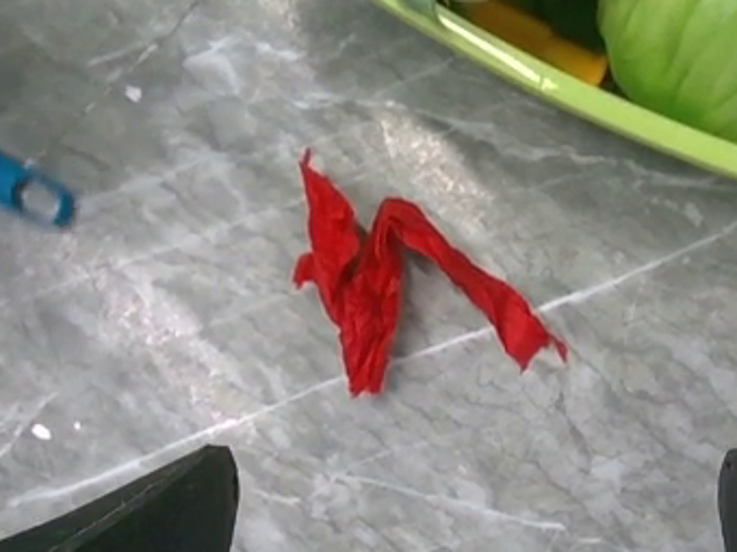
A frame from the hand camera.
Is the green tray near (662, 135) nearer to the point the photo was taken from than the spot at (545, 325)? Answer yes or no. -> Yes
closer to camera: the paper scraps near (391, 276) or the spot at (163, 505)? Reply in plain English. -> The spot at (163, 505), it seems.
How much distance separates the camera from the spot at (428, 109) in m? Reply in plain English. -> Roughly 0.349 metres.
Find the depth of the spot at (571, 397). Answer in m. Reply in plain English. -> Looks like 0.326 metres.
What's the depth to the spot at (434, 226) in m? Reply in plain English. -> The depth is 0.344 metres.
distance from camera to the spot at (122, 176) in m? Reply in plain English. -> About 0.370 metres.
